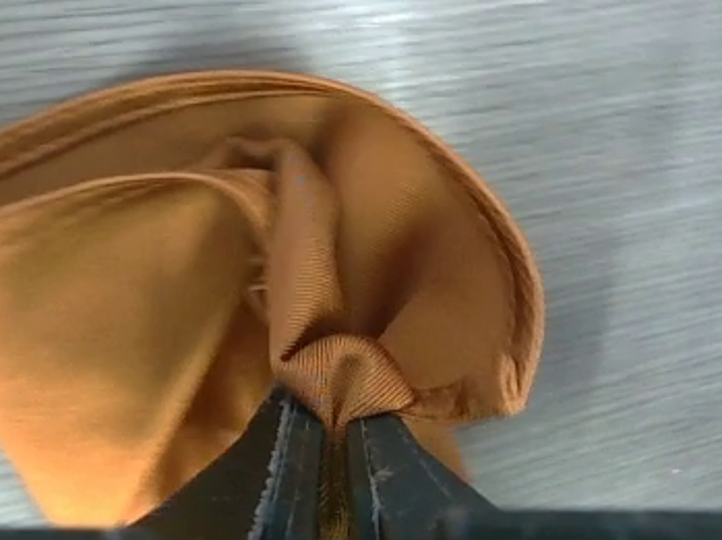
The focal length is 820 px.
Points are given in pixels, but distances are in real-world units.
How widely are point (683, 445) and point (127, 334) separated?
0.18 metres

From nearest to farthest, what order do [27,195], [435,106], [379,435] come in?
[379,435], [27,195], [435,106]

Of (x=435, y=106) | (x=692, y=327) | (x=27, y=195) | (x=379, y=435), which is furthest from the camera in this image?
(x=692, y=327)

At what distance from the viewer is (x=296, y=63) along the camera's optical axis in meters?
0.15

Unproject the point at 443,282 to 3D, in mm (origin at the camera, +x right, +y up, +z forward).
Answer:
(16, -2, 156)

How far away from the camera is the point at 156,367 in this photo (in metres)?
0.15

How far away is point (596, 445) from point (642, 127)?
9.4cm

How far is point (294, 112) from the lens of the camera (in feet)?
0.49

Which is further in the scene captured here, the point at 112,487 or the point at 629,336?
the point at 629,336

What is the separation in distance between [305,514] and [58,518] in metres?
0.10

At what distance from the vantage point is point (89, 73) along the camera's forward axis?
14.3 cm

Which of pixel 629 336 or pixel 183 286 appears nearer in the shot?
pixel 183 286

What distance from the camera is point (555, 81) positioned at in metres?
0.18

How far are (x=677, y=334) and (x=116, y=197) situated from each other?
0.16m

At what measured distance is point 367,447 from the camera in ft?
0.34

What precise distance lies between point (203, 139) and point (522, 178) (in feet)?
0.25

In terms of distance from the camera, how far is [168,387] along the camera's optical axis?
0.488ft

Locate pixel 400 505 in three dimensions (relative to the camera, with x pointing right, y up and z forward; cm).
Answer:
(0.4, -2.5, 8.4)

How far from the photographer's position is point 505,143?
180 millimetres

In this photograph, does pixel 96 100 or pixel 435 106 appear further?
pixel 435 106

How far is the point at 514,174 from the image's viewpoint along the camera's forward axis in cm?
18.4

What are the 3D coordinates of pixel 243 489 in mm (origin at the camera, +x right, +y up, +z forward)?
(-13, -24, 89)

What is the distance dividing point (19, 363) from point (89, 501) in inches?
1.54
